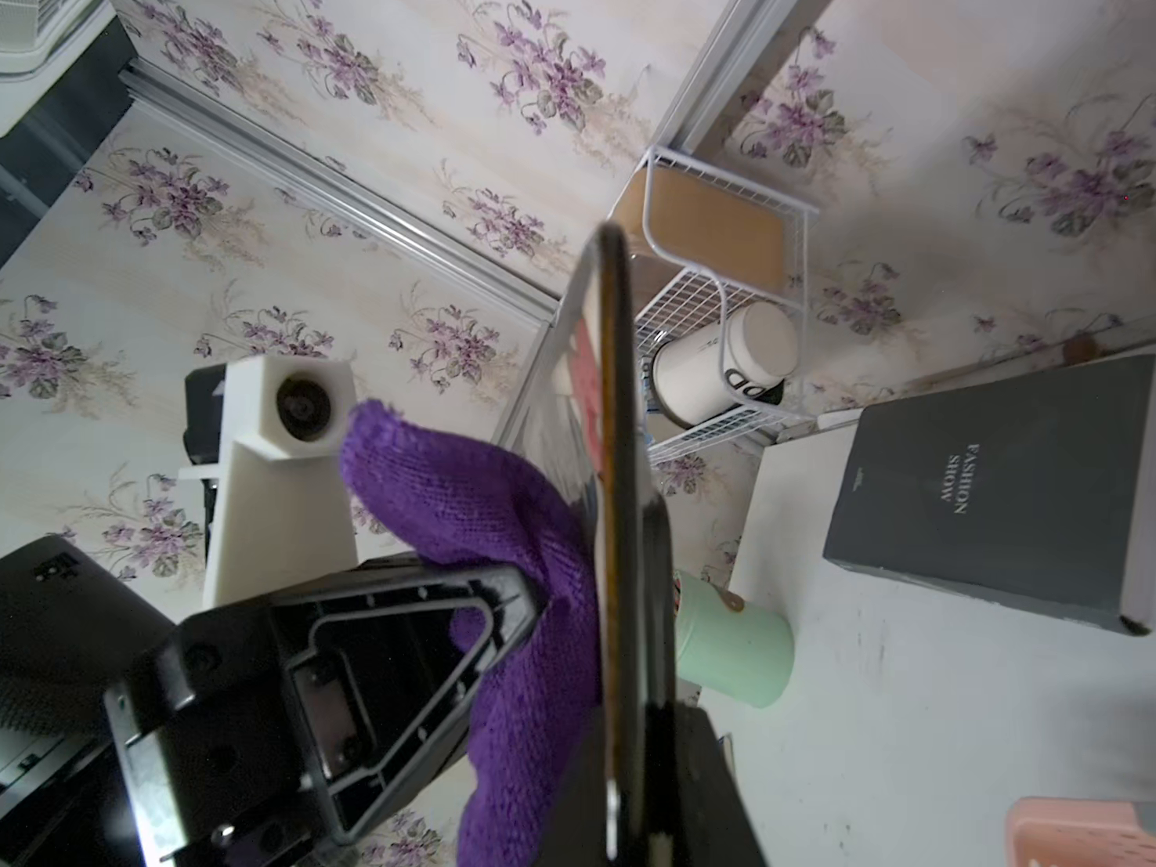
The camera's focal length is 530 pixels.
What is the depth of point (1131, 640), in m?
0.34
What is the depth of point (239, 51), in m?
0.55
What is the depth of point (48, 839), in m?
0.17
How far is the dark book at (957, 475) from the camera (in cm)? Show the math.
True size ≈ 26.3 cm
Edge pixels: (846, 465), (1154, 495)
Size in pixels = √((1154 - 846)² + (495 - 465)²) = 309 px
Distance from the camera = focal length × true size / size in pixels = 530 × 26.3 / 309 = 45.1 cm
